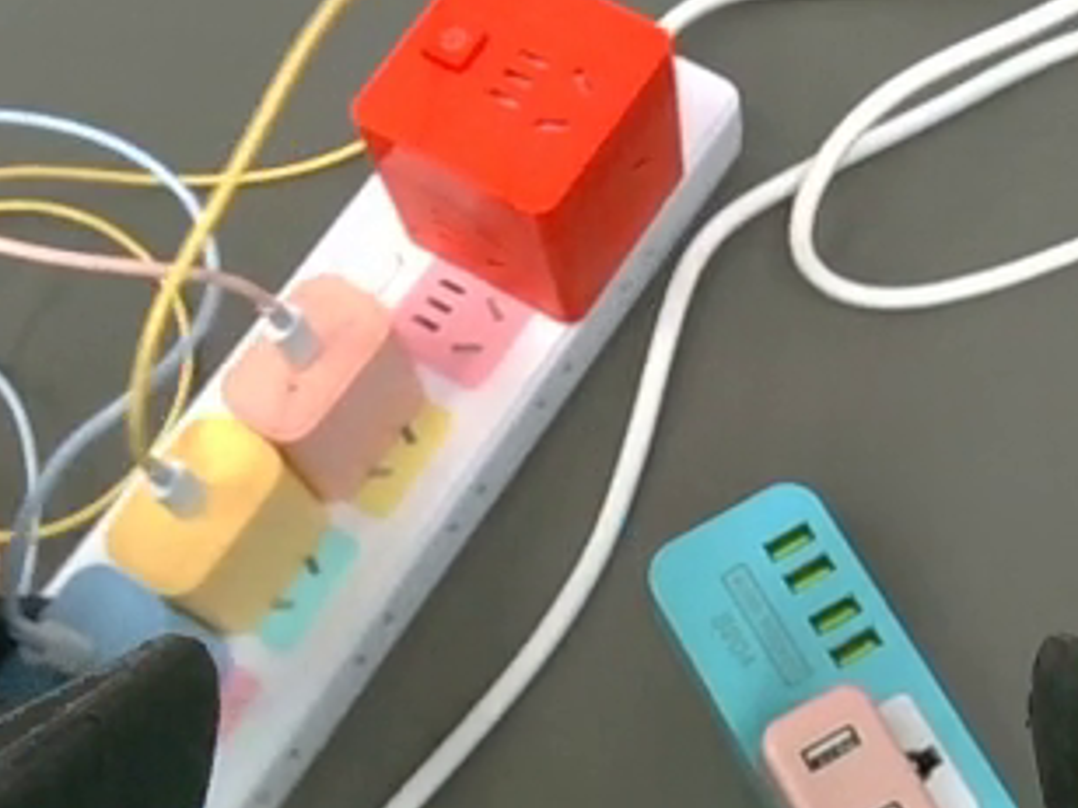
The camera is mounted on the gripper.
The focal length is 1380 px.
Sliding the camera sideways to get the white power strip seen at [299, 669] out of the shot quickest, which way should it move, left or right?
right
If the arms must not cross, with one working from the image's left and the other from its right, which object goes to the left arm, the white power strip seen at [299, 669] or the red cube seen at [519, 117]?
the white power strip
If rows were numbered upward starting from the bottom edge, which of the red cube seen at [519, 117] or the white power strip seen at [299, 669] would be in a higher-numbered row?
the red cube
